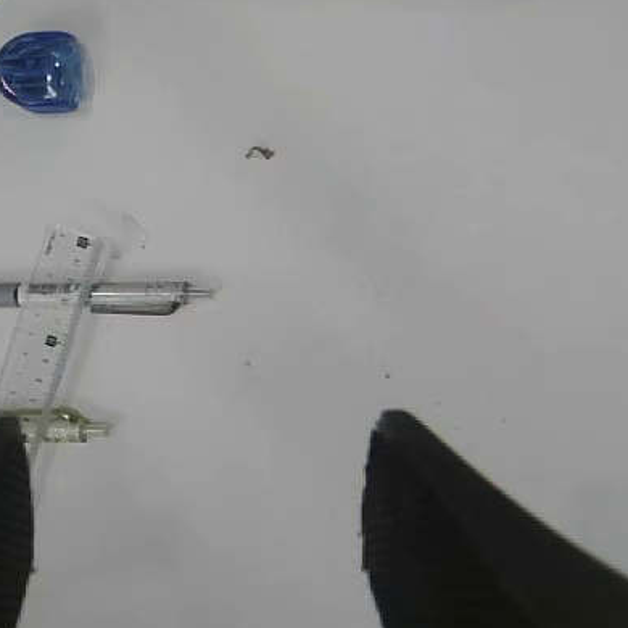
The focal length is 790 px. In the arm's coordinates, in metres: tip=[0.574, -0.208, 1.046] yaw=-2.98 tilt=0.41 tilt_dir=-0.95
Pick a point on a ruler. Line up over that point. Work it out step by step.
Ruler: pixel (47, 337)
Where the gripper would land: (284, 291)
Offset right in the image: about -0.113 m
Offset up in the image: about -0.023 m
Image right, in the arm's axes = (cos(yaw), sin(yaw)) = (cos(-2.98), sin(-2.98)) = (-0.987, -0.161)
Image up, in the arm's axes = (-sin(yaw), cos(yaw)) = (0.161, -0.987)
Move = offset right * image right + offset up * image up = -0.113 * (-0.987, -0.161) + (-0.023) * (0.161, -0.987) = (0.108, 0.041) m
Goal = tip + move = (0.574, -0.208) + (0.108, 0.041) = (0.682, -0.167) m
Length of the move = sqrt(0.108^2 + 0.041^2) = 0.116 m
Lined up to begin with (within 0.02 m)? 0.116 >= 0.02, so no
